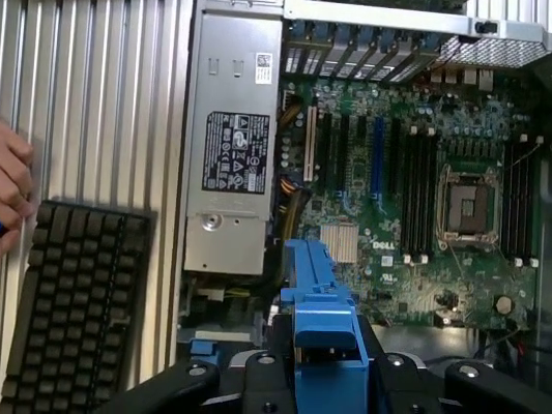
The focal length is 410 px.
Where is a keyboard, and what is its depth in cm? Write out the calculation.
Pixel: (73, 311)
Endpoints: (20, 302), (130, 324)
Size in pixels = √((130 − 20)² + (324 − 302)²) = 112 px
Actual size ≈ 12.1 cm
Distance from the camera = focal length × actual size ÷ size in pixels = 410 × 12.1 ÷ 112 = 44.3 cm
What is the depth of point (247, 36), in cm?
33.3
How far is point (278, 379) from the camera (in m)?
0.090
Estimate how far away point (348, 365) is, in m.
0.100
